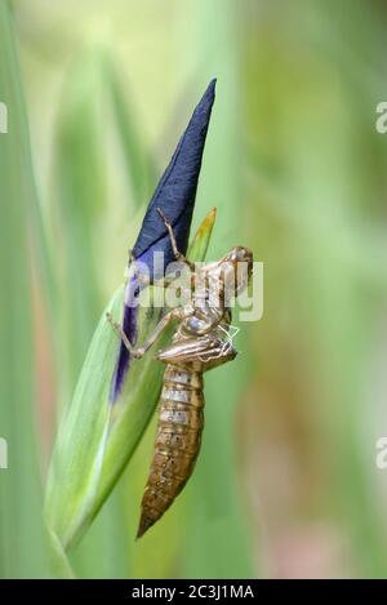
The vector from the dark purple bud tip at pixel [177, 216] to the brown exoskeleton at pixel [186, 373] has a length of 3.1 cm.
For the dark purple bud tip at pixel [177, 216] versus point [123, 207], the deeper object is point [123, 207].
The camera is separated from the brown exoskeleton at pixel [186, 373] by 16.2 cm.
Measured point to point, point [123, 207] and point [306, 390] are 4.9 cm apart.
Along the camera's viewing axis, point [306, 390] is 19.2 cm out.
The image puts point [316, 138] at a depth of 19.1 cm.
